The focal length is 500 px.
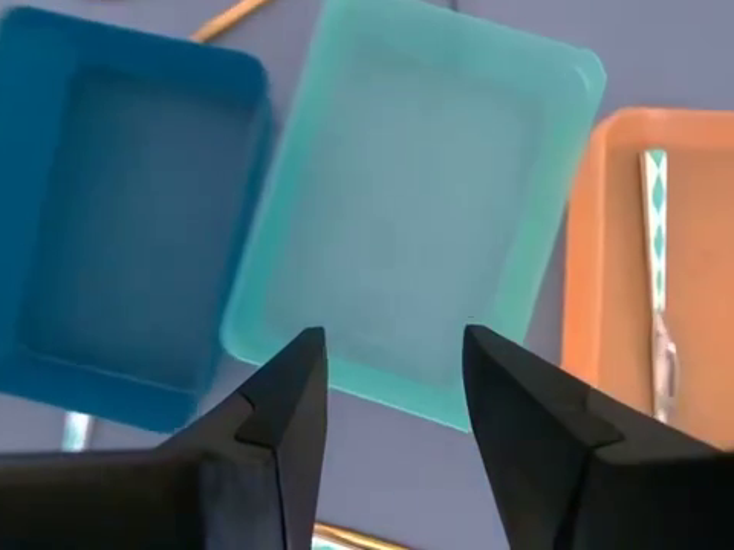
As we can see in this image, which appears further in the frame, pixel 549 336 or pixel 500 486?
pixel 549 336

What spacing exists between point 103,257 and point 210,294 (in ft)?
0.30

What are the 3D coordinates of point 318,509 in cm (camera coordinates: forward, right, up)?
(38.7, -3.8, -18.5)

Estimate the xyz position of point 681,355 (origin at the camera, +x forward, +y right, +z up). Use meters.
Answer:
(0.385, 0.239, -0.061)

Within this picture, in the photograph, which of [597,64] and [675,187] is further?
[675,187]

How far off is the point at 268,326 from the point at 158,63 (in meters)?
0.21

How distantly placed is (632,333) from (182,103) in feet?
1.28

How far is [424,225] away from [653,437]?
32.7 centimetres

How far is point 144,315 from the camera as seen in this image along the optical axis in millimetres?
384

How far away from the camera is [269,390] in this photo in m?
0.07

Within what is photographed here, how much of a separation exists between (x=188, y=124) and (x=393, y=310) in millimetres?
217

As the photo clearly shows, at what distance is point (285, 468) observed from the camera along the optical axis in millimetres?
63

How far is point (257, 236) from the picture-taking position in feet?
1.06

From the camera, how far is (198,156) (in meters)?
0.38

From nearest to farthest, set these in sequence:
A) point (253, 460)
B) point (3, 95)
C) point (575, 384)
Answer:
point (253, 460)
point (575, 384)
point (3, 95)

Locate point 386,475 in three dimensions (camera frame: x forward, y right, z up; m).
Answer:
(0.387, 0.014, -0.157)

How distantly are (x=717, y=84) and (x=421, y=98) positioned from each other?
22.6cm

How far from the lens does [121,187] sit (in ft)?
1.25

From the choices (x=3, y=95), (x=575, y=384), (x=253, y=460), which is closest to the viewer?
(x=253, y=460)

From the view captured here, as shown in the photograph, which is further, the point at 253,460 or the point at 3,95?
the point at 3,95

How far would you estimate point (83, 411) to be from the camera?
0.31 metres

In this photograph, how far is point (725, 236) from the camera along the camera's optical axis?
1.262ft

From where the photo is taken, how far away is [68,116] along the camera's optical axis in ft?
1.25
